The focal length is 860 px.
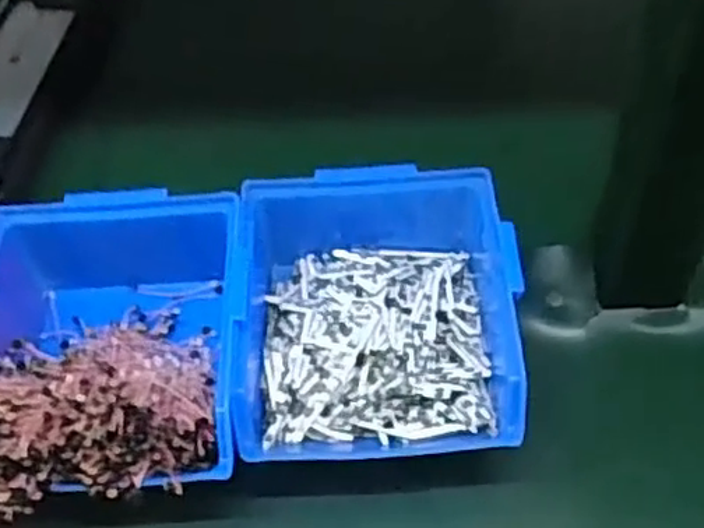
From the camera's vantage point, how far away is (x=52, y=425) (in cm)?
36.8

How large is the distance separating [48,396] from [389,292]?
0.167m

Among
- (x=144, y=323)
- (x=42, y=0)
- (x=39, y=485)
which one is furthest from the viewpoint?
(x=42, y=0)

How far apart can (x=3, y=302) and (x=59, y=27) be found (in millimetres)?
252

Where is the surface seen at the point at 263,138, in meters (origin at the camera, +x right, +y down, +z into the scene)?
(-0.060, -0.084, 0.591)

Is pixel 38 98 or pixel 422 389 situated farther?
pixel 38 98

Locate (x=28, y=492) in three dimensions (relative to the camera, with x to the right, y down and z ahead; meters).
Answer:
(-0.131, 0.093, 0.349)

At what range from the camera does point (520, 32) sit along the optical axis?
725 millimetres

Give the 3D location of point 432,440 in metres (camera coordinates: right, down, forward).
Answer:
(0.036, 0.079, 0.379)

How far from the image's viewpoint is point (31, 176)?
1.701 ft

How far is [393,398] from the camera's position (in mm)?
398

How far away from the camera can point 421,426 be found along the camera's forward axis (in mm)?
383

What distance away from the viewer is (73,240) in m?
0.455

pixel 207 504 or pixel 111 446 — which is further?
pixel 207 504

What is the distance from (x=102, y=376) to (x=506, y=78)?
0.475 metres

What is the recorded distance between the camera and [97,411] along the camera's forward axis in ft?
1.210

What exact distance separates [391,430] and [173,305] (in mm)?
139

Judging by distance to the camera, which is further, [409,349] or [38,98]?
[38,98]

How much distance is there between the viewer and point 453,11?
73.2cm

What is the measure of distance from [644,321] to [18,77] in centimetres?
40.7

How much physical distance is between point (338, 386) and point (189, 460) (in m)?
0.081

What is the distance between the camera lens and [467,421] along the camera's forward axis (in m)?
0.381

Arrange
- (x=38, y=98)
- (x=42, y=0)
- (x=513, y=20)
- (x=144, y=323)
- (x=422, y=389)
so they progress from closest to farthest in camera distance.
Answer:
(x=422, y=389), (x=144, y=323), (x=38, y=98), (x=42, y=0), (x=513, y=20)
